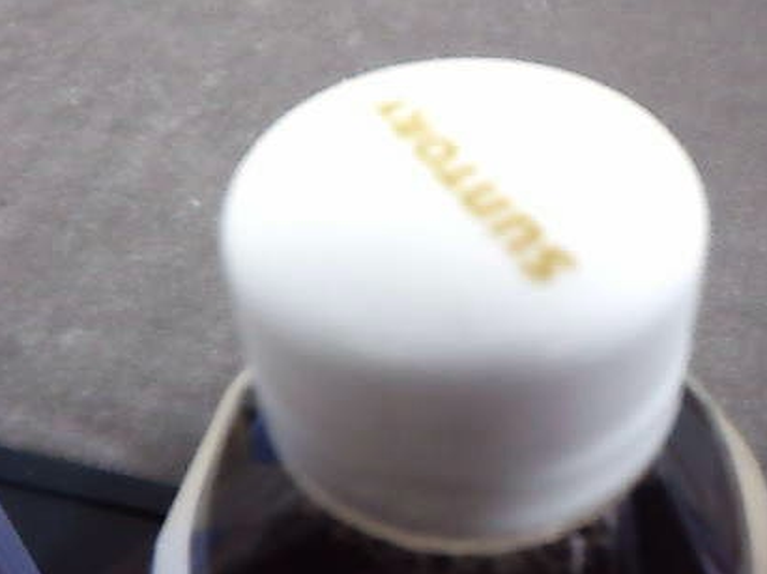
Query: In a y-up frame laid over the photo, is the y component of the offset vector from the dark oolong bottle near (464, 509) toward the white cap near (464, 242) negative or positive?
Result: Positive
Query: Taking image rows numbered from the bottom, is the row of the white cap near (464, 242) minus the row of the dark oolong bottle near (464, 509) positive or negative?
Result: Positive
